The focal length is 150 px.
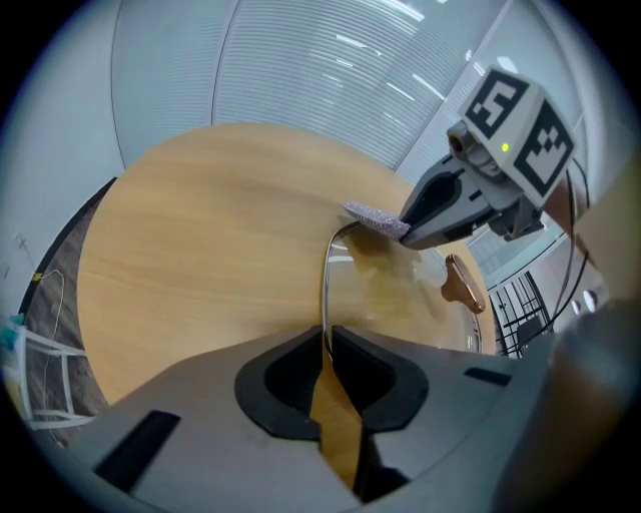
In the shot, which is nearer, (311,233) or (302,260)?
(302,260)

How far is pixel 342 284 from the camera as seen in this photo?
0.157m

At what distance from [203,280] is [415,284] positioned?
9.88 inches

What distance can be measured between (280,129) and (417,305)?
693 mm

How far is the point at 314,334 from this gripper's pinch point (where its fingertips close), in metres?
0.021

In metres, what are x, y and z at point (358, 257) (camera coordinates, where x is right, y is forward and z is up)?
(0.043, 0.190, -0.003)

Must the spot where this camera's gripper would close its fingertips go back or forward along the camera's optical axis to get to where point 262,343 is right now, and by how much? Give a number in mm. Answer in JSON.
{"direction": "back", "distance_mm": 34}

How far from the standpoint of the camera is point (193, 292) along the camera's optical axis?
0.098 m

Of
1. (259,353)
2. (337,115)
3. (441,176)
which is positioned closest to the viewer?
(259,353)

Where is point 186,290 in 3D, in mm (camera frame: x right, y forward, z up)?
(-112, 96, -29)

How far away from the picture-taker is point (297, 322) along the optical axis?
0.118 meters

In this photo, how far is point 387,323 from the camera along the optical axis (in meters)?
0.146

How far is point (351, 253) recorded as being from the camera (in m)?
0.189

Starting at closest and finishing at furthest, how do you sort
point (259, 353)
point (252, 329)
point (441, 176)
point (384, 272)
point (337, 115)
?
point (259, 353) < point (252, 329) < point (441, 176) < point (384, 272) < point (337, 115)

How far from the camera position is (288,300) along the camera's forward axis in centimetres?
12.7

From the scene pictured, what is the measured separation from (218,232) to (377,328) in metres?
0.194

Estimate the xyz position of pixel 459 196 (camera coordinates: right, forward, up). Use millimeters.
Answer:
(128, 109, 55)

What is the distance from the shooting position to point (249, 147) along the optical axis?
0.938 ft

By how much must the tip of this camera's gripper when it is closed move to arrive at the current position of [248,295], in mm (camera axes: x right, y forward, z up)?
(-71, 6, 20)

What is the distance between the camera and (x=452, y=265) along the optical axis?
139 mm

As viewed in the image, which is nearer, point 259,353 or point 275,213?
point 259,353

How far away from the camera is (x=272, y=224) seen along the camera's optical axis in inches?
6.74

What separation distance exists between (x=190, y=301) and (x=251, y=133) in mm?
496

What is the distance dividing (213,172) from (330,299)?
0.841 ft

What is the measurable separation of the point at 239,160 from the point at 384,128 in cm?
71.2

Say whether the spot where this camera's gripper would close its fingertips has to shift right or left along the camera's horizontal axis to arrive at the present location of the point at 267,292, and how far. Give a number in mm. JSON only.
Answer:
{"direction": "left", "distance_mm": 57}
